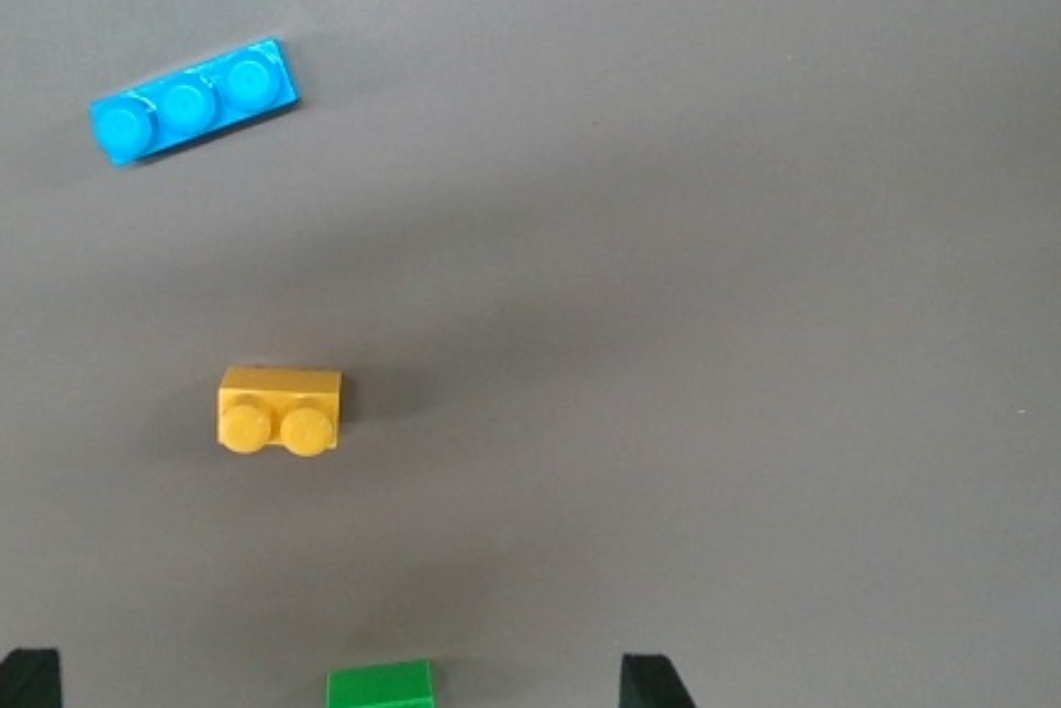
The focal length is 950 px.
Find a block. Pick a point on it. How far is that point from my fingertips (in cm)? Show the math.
Where the fingertips would meet: pixel (345, 673), depth ≈ 16.4 cm
Block: pixel (193, 103), depth ≈ 43.3 cm
Ahead = object depth - fingertip depth = 43.3 - 16.4 = 26.9 cm
Right of the fingertips ≈ -8.7 cm
Down from the fingertips ≈ -15.9 cm
Distance = √(ahead² + right² + down²) = √(26.9² + (-8.7)² + (-15.9)²) = 32.4 cm
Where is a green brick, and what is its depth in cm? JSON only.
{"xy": [379, 706], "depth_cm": 54.1}
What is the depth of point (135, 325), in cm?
51.4
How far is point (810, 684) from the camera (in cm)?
60.1
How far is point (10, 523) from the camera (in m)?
0.541
